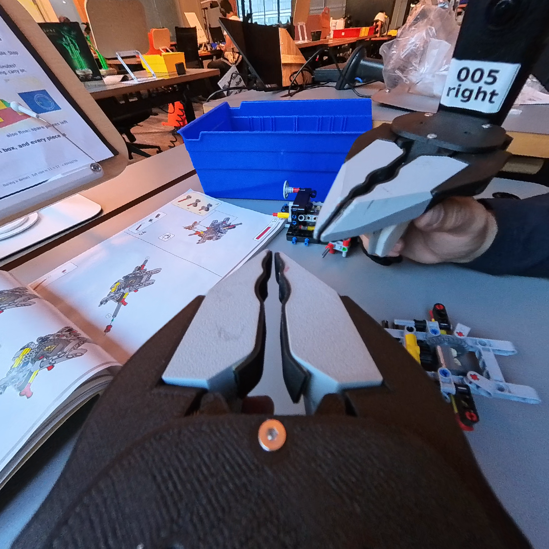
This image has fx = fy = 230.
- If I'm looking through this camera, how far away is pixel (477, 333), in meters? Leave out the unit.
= 0.199
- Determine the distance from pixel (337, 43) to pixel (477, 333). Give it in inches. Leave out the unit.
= 185.4
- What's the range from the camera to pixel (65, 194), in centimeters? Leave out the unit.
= 28.9
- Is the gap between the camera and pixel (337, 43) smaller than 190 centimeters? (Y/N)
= N
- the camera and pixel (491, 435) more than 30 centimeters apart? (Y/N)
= N
